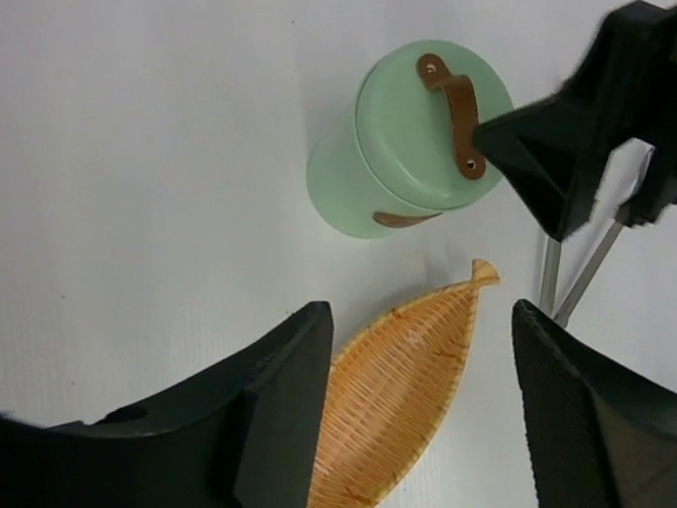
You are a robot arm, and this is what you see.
With respect to the gripper tips, the lateral displacement of the lid at pixel (402, 116) is 1 cm to the left.
To line up with the orange leaf-shaped tray at pixel (394, 382), the gripper must shift left.
To center on the mint-green lunch box at pixel (399, 164), the arm must translate left.
The gripper's remaining advance to be level with the lid at pixel (402, 116) is 19 cm.
Depth-wise, along the approach, the orange leaf-shaped tray at pixel (394, 382) lies in front of the fingers by 12 cm.
